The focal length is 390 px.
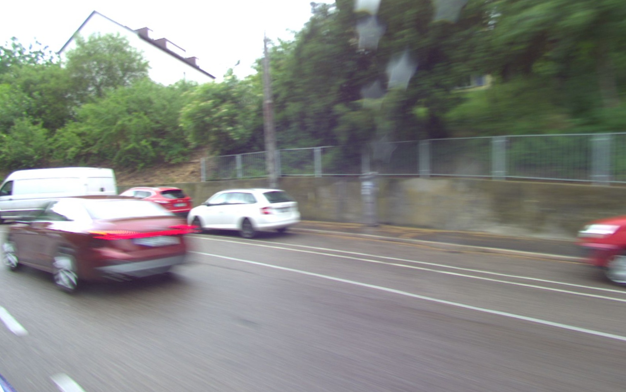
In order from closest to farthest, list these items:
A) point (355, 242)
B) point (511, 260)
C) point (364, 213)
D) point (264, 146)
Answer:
point (511, 260)
point (355, 242)
point (364, 213)
point (264, 146)

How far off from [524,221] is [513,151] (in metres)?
2.09

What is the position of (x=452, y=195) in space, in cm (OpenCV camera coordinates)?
(413, -1, 1158)

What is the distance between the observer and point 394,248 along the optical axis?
9.20 m

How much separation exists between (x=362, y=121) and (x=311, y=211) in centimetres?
460

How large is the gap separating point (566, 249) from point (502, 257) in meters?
1.38

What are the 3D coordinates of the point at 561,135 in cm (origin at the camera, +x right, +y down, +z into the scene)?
(642, -152, 1014)

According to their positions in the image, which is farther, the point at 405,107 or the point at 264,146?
the point at 264,146

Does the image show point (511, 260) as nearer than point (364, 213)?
Yes

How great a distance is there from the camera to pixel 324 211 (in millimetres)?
14926

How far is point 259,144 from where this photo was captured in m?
19.6

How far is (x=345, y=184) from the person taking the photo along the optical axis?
14.5 meters

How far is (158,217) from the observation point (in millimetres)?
5251

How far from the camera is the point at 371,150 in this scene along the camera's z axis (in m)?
13.1

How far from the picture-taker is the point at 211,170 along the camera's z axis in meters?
21.1

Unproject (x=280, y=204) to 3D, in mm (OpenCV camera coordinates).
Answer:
(-969, 247, 11482)

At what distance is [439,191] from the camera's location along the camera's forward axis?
1192 centimetres

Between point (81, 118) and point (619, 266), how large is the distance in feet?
92.5

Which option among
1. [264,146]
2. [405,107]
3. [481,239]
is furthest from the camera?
[264,146]

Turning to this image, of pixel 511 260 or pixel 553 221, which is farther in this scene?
pixel 553 221

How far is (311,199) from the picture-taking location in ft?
50.7

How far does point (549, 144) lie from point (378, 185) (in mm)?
5106

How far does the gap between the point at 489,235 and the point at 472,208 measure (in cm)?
107
